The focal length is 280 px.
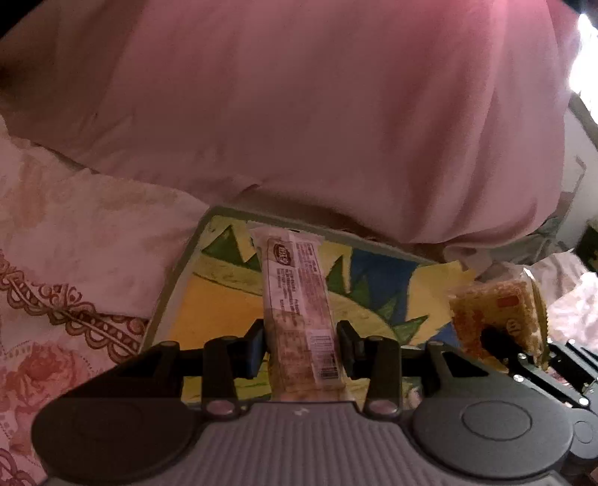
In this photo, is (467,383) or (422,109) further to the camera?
(422,109)

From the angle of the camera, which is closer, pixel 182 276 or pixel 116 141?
pixel 182 276

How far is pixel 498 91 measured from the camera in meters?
0.294

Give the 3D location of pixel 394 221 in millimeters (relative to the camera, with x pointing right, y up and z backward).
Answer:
(153, 61, -442)

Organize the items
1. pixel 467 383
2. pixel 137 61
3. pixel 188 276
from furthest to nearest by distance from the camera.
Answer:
pixel 137 61, pixel 188 276, pixel 467 383

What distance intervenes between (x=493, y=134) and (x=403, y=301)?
0.310 m

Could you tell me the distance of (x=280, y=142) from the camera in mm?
432

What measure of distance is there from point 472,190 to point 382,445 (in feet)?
1.513

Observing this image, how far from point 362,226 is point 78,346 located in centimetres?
42.2

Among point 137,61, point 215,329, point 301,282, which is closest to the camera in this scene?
point 301,282

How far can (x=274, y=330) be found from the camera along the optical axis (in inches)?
5.23

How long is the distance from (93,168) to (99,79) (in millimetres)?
239

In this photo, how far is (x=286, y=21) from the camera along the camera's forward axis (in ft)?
1.065

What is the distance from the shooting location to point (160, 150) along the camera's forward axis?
398 mm

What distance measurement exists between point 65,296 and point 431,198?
483mm

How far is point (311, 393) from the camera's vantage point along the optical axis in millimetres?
116

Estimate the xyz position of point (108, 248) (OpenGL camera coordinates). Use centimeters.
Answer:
(-19.1, 1.0, -22.3)

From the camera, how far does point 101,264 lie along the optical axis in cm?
20.7

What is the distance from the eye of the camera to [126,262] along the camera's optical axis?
220 mm

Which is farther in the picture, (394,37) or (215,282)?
(394,37)

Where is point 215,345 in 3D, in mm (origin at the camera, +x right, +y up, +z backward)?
(-31, -32, -93)

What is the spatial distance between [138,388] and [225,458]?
3.6cm

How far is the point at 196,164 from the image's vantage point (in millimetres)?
408
